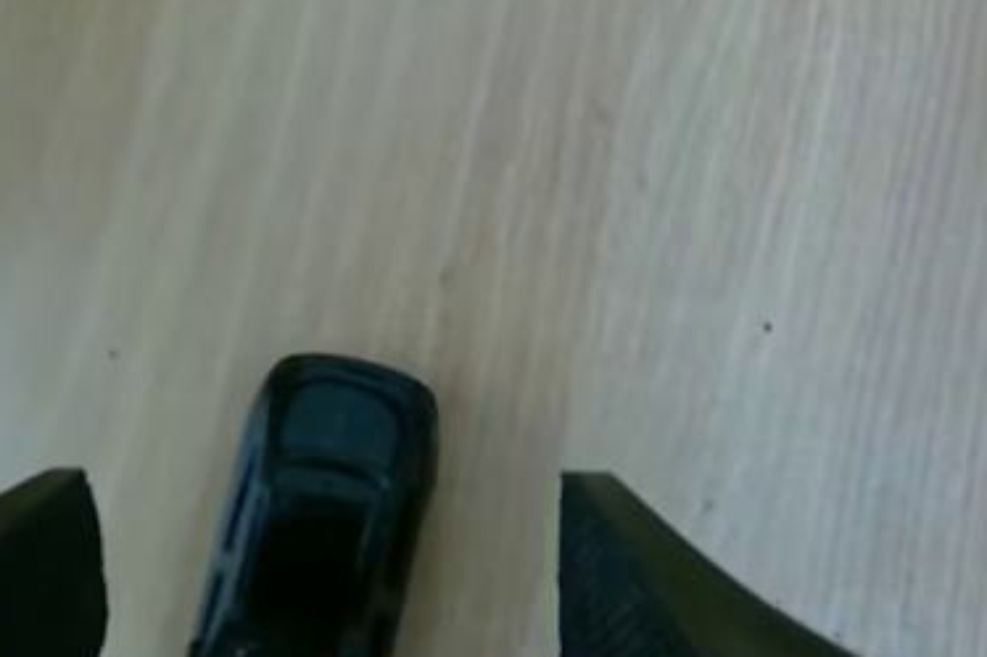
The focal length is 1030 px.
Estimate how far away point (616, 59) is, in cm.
17.3
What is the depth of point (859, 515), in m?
0.163
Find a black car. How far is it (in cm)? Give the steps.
Location: (328, 494)
Edges: (209, 581), (396, 626)
Size in the image = √((396 − 209)² + (626 − 581)²) = 192 px
Actual size ≈ 2.6 cm
Distance from the camera = focal length × actual size / size in the image = 1030 × 2.6 / 192 = 13.9 cm
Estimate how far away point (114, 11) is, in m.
0.169
